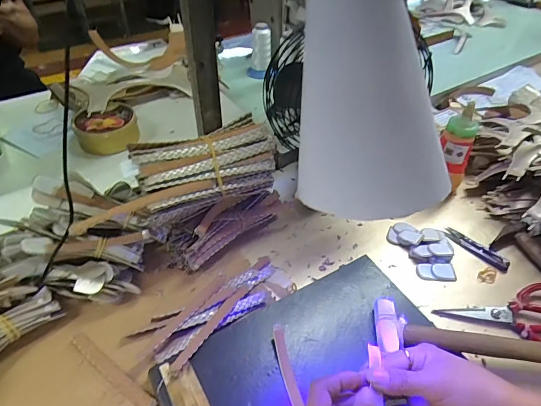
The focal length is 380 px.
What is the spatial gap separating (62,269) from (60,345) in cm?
8.7

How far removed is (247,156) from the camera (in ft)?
1.644

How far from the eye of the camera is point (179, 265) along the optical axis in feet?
1.695

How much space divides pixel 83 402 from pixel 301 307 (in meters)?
0.254

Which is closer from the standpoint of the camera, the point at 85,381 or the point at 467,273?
the point at 85,381

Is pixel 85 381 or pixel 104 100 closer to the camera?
pixel 85 381

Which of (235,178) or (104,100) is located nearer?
(235,178)

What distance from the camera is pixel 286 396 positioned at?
0.389m

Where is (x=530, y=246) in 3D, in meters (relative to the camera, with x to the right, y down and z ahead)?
(0.377, 0.064, 0.546)

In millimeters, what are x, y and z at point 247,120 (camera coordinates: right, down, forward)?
(-31, -114, 531)

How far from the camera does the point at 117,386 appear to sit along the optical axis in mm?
412

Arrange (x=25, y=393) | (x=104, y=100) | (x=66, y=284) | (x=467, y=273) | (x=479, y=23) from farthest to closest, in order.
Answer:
1. (x=479, y=23)
2. (x=104, y=100)
3. (x=467, y=273)
4. (x=66, y=284)
5. (x=25, y=393)

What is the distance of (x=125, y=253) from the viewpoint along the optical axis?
49.8 centimetres

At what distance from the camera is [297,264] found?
0.538 m

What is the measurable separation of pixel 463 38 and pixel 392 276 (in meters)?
0.906

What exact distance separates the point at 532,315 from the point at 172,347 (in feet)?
1.471

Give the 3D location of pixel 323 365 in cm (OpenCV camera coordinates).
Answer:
(5.8, 17.7, 41.6)

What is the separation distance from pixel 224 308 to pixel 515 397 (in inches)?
12.00

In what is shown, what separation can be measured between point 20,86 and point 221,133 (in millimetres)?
964

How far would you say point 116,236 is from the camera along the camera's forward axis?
51.2cm

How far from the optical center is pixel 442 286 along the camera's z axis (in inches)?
20.38

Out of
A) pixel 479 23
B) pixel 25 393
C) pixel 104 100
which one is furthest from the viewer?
pixel 479 23

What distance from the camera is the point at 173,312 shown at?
464 mm
